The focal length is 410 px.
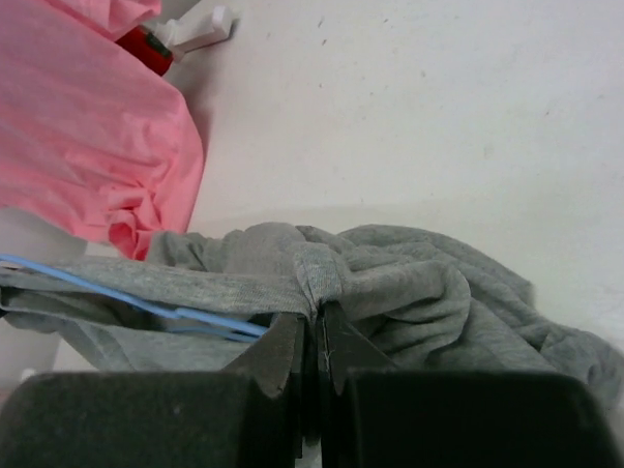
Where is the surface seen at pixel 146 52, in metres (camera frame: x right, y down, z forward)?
(-0.199, -0.219, 0.490)

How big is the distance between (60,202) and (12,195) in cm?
6.7

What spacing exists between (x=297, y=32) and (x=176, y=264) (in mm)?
253

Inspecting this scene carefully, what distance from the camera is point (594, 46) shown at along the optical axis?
0.643 feet

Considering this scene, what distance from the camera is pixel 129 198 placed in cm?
54.7

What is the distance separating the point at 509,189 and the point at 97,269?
20.1cm

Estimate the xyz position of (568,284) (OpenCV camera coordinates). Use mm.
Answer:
(113, 22, 177)

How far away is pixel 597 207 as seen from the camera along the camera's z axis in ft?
0.578

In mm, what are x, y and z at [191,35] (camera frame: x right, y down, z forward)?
(-162, -267, 548)

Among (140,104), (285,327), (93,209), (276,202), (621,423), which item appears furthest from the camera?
(93,209)

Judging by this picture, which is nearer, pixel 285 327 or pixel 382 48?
pixel 285 327

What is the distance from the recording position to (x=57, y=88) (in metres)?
0.466

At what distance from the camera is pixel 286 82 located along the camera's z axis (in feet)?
1.289

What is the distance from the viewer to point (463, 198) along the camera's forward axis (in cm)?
22.5

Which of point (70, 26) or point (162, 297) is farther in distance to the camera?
point (70, 26)

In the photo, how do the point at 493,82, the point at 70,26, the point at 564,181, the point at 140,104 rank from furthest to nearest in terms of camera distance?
the point at 140,104
the point at 70,26
the point at 493,82
the point at 564,181

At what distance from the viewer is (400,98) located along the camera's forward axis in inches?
10.99

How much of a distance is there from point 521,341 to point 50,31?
0.484 meters

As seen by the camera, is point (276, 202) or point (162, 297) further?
point (276, 202)

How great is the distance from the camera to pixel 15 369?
751mm

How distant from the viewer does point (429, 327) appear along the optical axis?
17.8 centimetres

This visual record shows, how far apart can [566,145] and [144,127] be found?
46.2 cm

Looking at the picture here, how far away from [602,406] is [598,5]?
18.9cm
